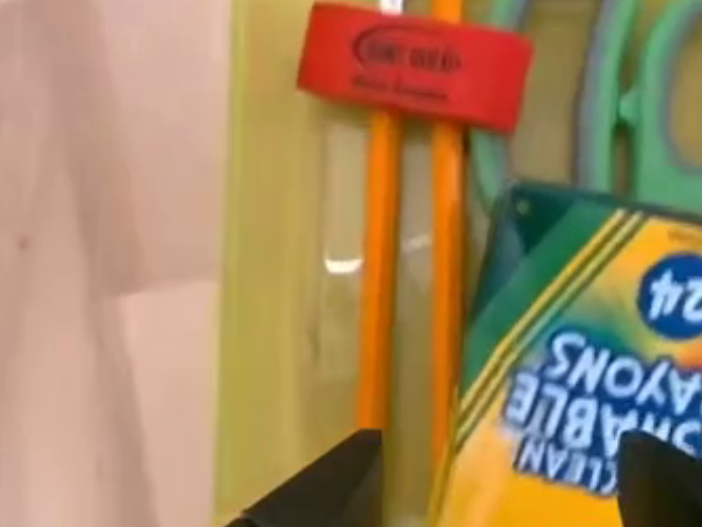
### How far must you still advance to be level with the green-handled scissors at 663,62?
For the fingertips to be even with the green-handled scissors at 663,62, the arm must advance 69 millimetres.

### How far left or right should I steer the arm to line up with the green-handled scissors at 663,62?
The left/right gap between the gripper fingers and the green-handled scissors at 663,62 measures 39 millimetres right.

### Could you tell me the side and height adjustment to line the gripper up with the red eraser at 414,66?
Depth aside, aligning with the red eraser at 414,66 needs a move of 17 millimetres left and 60 millimetres up.

### What left/right and up/down correction puts the crayon box at 686,395 dead ahead of the jaws?
In the plane at right angles to the fingers, the tool must move to align with the crayon box at 686,395 by 34 millimetres right and 2 millimetres up.

### What's the along-axis gap between the gripper tips and the red eraser at 414,66?
Projected onto the approach axis, the distance from the fingertips to the red eraser at 414,66 comes to 63 millimetres.

### Forward distance along the tool axis, fingertips to the crayon box at 686,395?
The remaining forward travel before the fingers are even with the crayon box at 686,395 is 17 millimetres.

